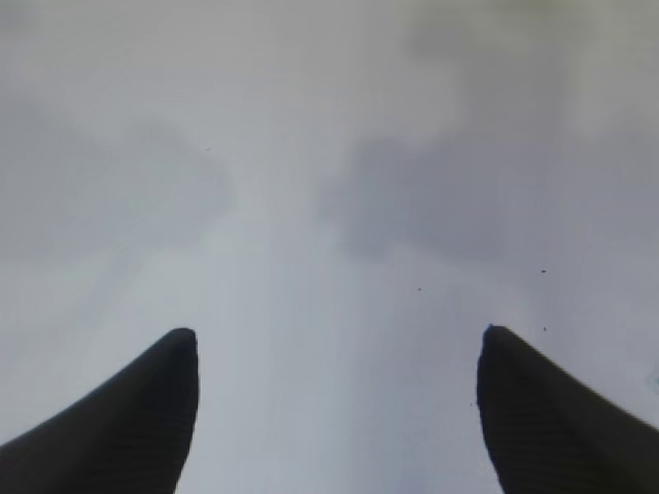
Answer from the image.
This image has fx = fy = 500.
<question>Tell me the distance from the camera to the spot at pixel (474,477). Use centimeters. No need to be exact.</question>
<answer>28 cm.</answer>
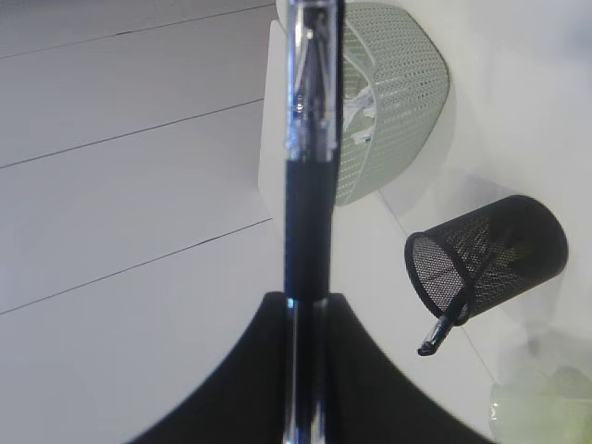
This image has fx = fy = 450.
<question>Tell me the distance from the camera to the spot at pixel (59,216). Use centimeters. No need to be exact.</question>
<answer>116 cm.</answer>
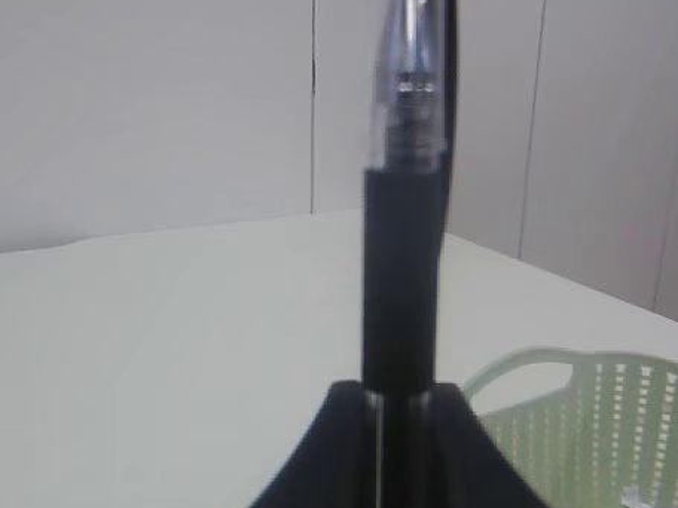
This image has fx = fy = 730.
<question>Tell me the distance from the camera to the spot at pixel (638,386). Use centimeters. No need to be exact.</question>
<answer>36 cm.</answer>
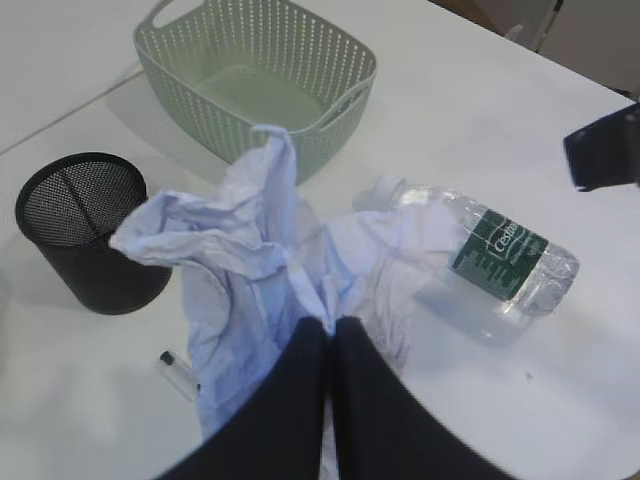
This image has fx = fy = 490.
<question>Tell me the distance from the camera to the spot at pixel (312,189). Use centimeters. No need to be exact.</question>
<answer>48 cm.</answer>
